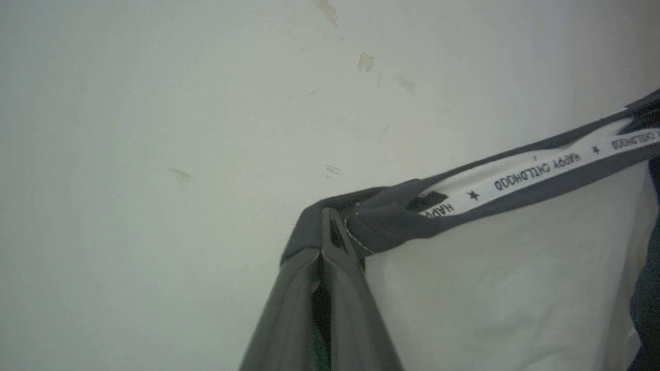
**Question:** Let me know the depth of pixel <69, 327>.
[A] 18 cm
[B] 12 cm
**Answer:** A

**Question:** Let me know the depth of pixel <165, 339>.
[A] 42 cm
[B] 9 cm
[C] 88 cm
[D] 20 cm
**Answer:** D

**Question:** Let me know the depth of pixel <171, 340>.
[A] 11 cm
[B] 20 cm
[C] 36 cm
[D] 67 cm
**Answer:** B

